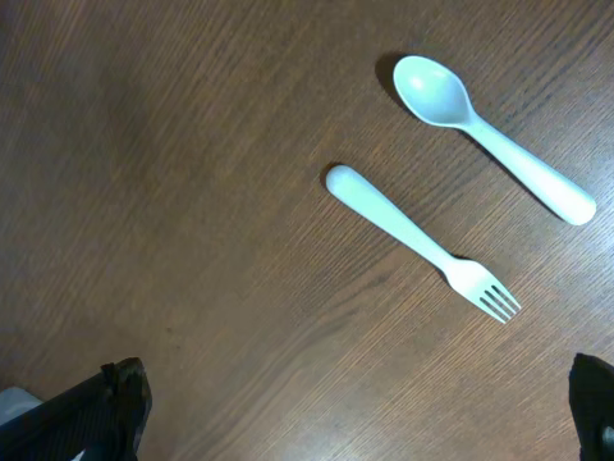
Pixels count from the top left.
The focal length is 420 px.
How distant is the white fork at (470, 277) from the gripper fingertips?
215mm
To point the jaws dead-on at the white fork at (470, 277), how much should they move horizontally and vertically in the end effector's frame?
85mm to the right, then 81mm down
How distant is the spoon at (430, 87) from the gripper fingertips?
212mm
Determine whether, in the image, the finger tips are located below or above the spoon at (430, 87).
below
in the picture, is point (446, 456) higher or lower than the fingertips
lower
